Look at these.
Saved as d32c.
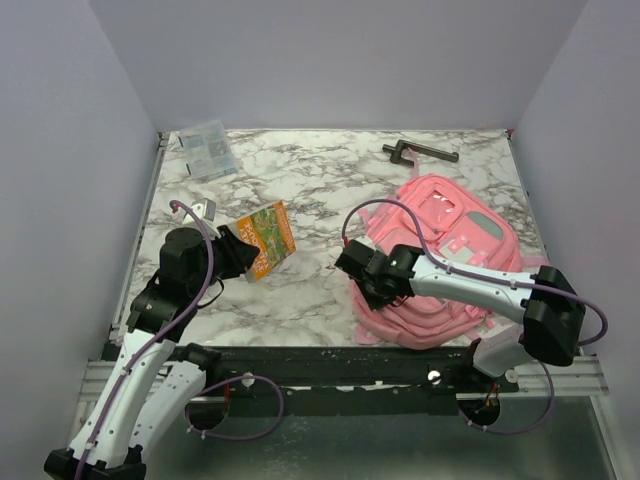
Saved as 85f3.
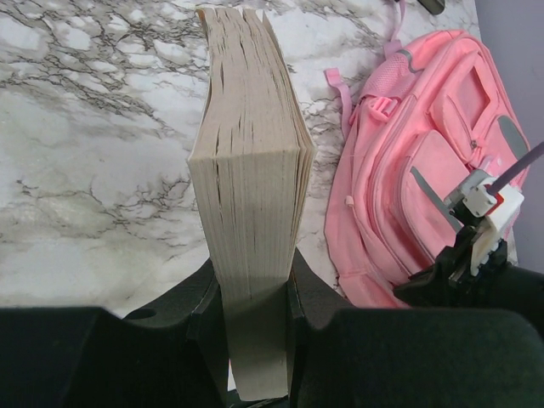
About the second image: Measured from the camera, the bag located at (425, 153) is 0.418 m away.
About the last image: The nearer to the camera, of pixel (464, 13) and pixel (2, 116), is pixel (2, 116).
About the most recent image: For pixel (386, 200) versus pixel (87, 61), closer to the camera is pixel (87, 61).
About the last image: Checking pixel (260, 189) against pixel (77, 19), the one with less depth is pixel (260, 189).
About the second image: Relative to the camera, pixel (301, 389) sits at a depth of 0.072 m.
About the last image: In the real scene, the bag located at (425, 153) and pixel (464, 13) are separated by 0.544 m, point to point.
